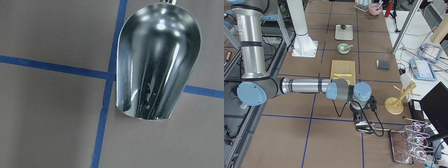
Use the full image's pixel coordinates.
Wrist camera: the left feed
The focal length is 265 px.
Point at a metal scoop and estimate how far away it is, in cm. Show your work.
Position in the image: (159, 67)
Edges: (125, 21), (199, 46)
Apparent span = √((199 − 125)² + (46 − 21)²) = 78 px
Real span ≈ 9.1 cm
Distance = focal length × real span ÷ apparent span = 265 × 9.1 ÷ 78 = 30.9 cm
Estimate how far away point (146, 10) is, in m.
0.310
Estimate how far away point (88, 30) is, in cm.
36.1
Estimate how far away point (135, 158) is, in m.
0.360
